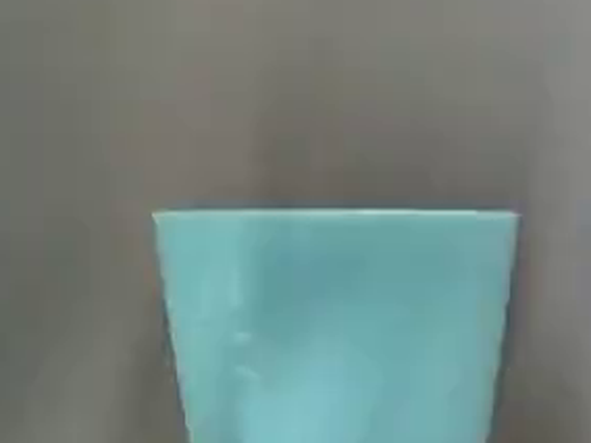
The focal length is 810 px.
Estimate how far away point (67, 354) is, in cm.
21.1
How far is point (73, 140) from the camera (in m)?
0.21
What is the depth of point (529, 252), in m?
0.20
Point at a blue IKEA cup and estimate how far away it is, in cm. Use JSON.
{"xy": [338, 331], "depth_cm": 14.2}
